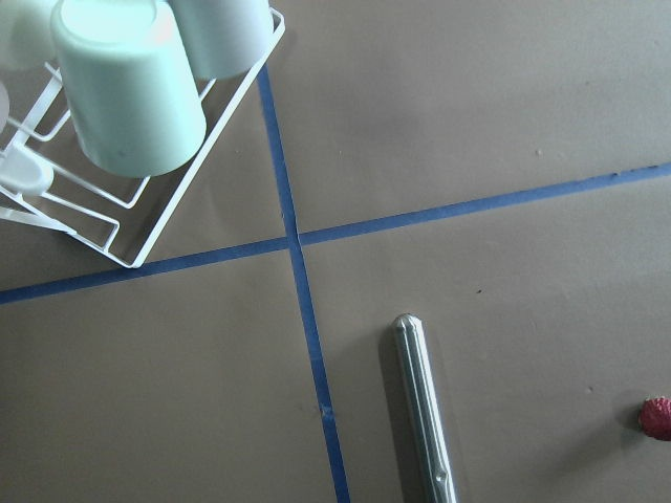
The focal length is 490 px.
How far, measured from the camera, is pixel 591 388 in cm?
38.2

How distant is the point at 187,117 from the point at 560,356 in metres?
0.323

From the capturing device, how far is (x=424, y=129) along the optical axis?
1.286 ft

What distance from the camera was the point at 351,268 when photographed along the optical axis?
38.4cm

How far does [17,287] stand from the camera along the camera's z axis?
14.77 inches

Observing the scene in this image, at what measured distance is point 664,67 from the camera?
0.400 metres

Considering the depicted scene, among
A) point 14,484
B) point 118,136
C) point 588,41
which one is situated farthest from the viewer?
point 588,41

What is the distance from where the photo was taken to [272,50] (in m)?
0.391

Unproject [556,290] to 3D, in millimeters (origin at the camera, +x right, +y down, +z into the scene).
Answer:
(174, 29, 387)

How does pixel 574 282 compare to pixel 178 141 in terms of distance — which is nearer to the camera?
pixel 178 141

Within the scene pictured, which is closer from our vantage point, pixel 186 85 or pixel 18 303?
pixel 186 85

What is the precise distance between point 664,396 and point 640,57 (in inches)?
10.87

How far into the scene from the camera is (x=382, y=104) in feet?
1.286

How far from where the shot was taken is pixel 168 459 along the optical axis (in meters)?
0.370

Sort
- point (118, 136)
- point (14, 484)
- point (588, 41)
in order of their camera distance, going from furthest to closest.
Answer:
point (588, 41)
point (14, 484)
point (118, 136)

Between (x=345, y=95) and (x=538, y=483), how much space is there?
0.340 m

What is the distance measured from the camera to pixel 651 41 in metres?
0.401

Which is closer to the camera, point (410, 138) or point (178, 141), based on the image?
point (178, 141)

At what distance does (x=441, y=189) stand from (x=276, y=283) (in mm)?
151

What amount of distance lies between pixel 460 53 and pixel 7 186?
332 millimetres

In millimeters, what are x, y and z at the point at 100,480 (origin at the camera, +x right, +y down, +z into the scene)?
(-179, 171, 368)

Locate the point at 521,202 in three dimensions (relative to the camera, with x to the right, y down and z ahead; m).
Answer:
(0.148, -0.041, 0.390)

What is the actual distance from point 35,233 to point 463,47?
0.371 metres
